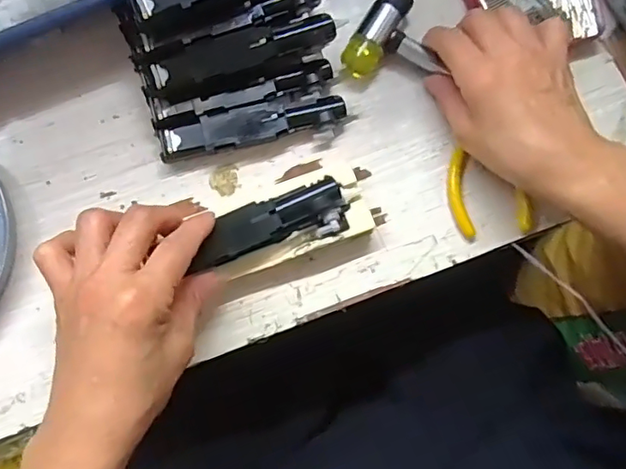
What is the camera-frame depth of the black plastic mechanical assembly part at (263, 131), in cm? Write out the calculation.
Edge pixels: (160, 142), (346, 106)
Real size across the view ≈ 12.2 cm
Size in pixels = sqrt((346 - 160)^2 + (142 - 106)^2) = 189 px
Focal length ≈ 550 px
Distance from the camera = focal length * real size / size in pixels = 550 * 12.2 / 189 = 35.5 cm
